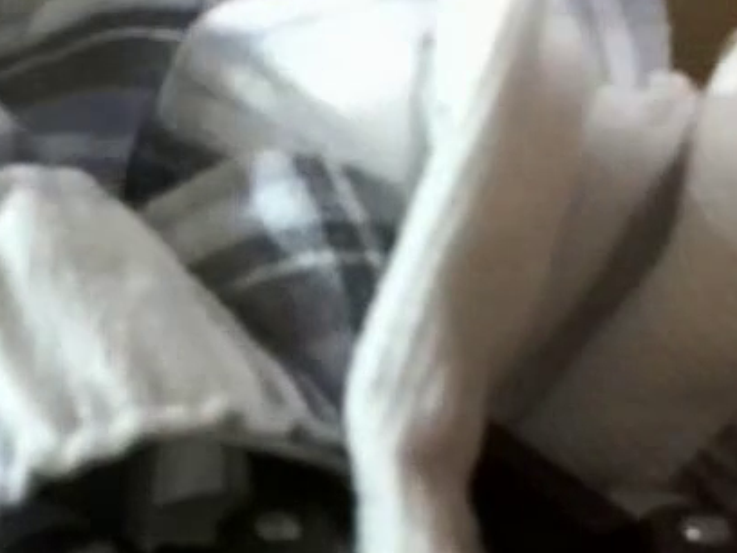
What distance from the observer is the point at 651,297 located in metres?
0.153

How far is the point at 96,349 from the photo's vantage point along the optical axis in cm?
12.8

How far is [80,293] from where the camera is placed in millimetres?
133

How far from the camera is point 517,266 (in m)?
0.139

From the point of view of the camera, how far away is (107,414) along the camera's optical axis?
4.84 inches

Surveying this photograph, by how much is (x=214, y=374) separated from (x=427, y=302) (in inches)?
0.85

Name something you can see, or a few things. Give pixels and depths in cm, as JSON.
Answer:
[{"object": "cloth", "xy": [55, 309], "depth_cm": 13.1}]

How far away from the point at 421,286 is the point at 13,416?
41 millimetres

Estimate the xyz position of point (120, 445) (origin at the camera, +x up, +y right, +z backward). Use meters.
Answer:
(-0.016, -0.023, -0.122)

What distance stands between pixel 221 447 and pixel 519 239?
37mm

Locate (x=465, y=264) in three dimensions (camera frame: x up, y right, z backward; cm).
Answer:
(0.1, 0.9, -13.3)

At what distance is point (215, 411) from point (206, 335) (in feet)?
0.036

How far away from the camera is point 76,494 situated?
12.3 cm

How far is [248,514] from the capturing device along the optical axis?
0.130 metres

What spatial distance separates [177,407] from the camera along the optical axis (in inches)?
4.90
